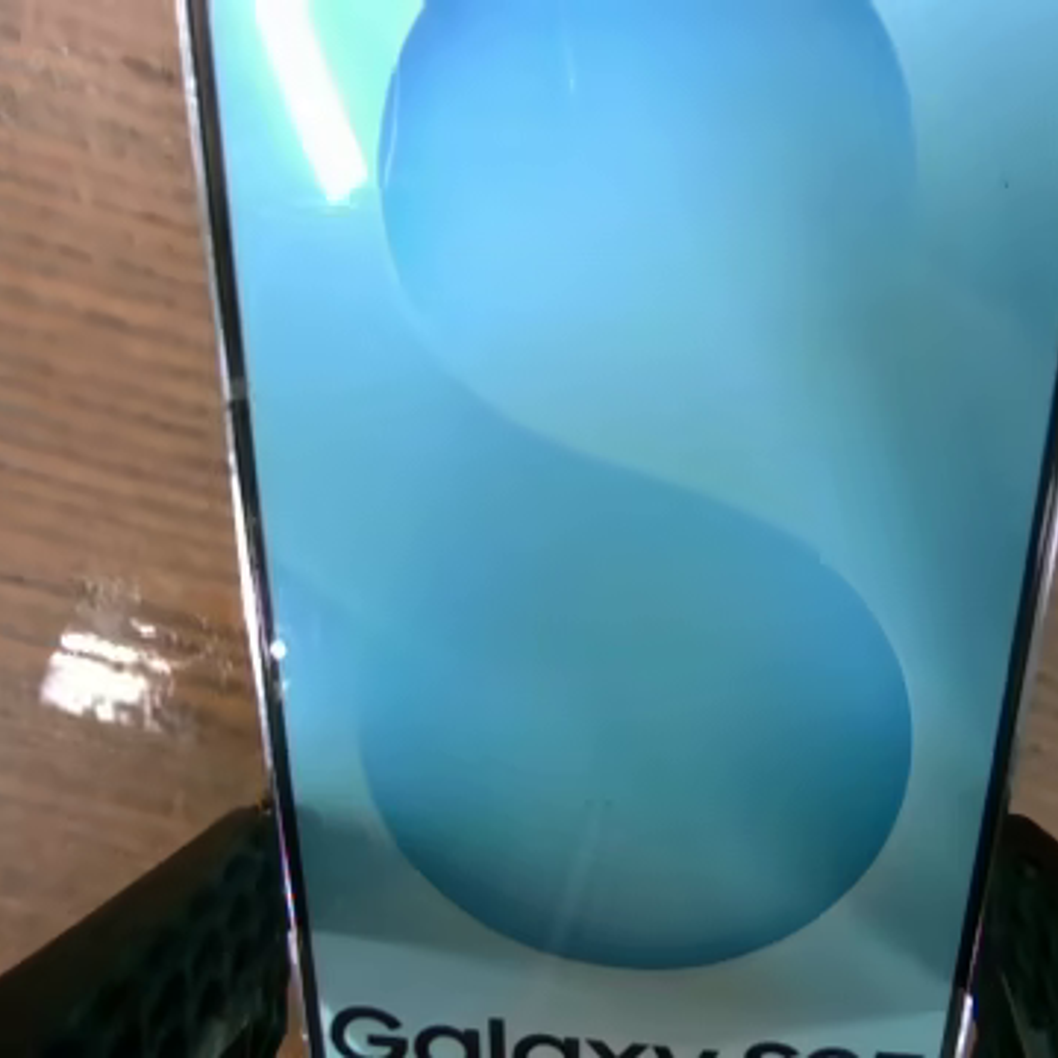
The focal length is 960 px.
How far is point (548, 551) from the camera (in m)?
0.080
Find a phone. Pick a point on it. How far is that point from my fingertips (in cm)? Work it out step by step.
Where the fingertips would meet: at (624, 869), depth: about 9.5 cm
Phone: at (653, 248), depth: about 7.3 cm
Forward = object depth - fingertip depth = 7.3 - 9.5 = -2.2 cm
Right of the fingertips: about 0.3 cm
Down from the fingertips: about -5.6 cm
Distance = sqrt(forward^2 + right^2 + down^2) = sqrt((-2.2)^2 + 0.3^2 + (-5.6)^2) = 6.0 cm
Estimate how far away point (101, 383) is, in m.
0.087
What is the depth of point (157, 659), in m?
0.096
